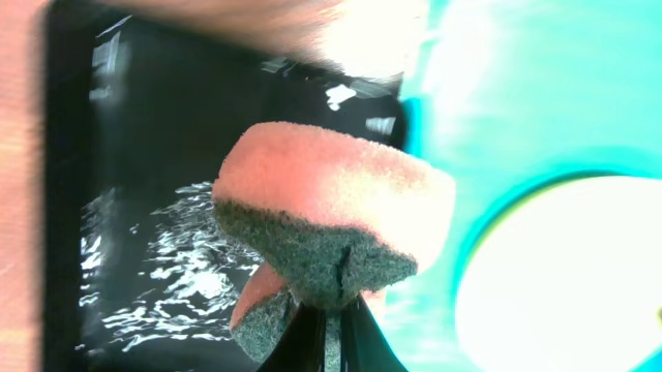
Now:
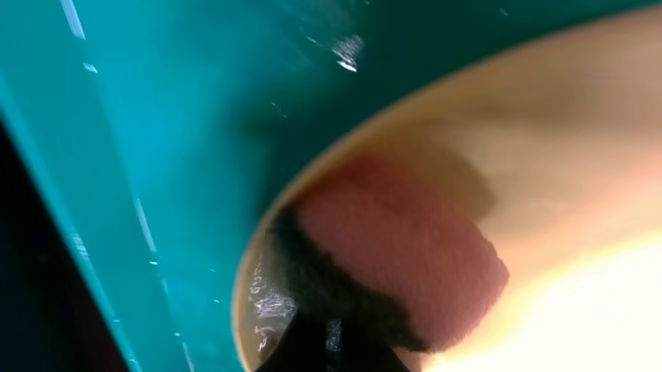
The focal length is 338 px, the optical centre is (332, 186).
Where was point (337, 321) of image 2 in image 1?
on the gripper
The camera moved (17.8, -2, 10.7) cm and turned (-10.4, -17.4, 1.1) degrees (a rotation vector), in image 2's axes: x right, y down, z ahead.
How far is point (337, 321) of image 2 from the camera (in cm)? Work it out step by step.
Same point in image 1: it moves with the camera, so can't triangulate
Estimated depth ≈ 7.5 cm
